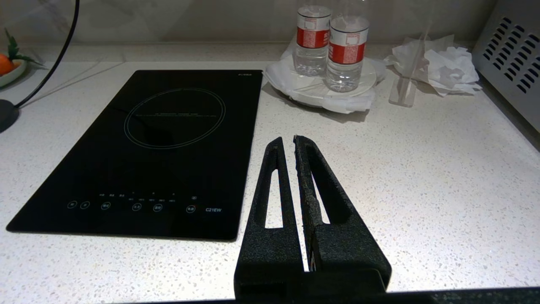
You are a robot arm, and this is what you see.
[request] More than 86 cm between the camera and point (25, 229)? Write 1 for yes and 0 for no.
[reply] 0
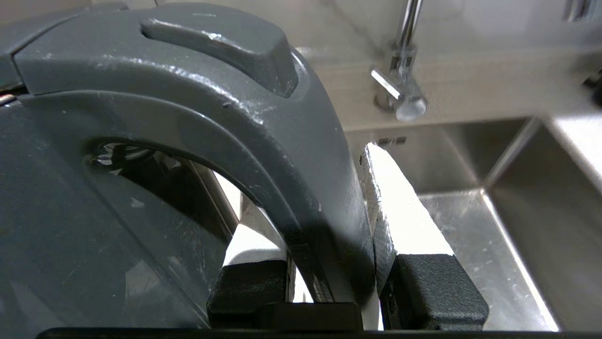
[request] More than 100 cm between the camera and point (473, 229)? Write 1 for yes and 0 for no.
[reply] 0
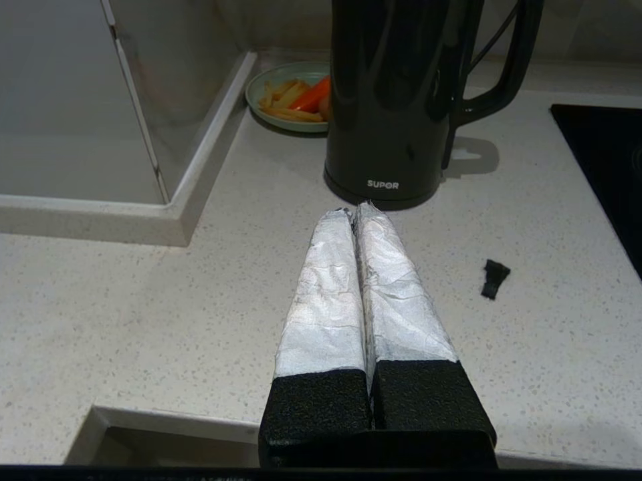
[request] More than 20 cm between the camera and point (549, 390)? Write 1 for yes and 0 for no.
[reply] 1
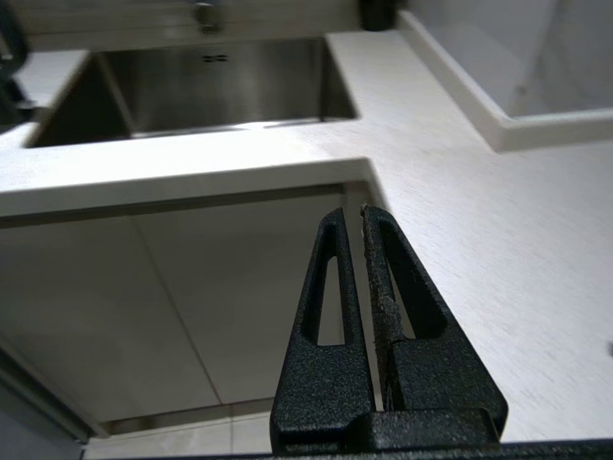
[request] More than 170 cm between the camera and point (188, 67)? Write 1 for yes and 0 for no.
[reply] 0
